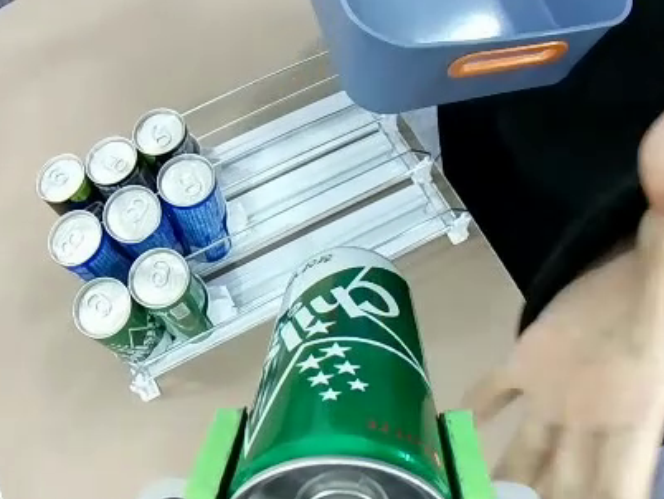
Relative to the camera, the point at [512, 71] sits at a depth of 379mm.
Measured from the camera, the point at [162, 146] is 540mm away.
The z-distance from the camera to the point at [85, 63] is 734mm.
From where the picture was taken, the point at [455, 453] is about 119mm away.
The distance from the point at [455, 453] to the point at [319, 392] is 32mm.
The actual distance between the point at [331, 399] and the point at [162, 146] is close to 470mm.
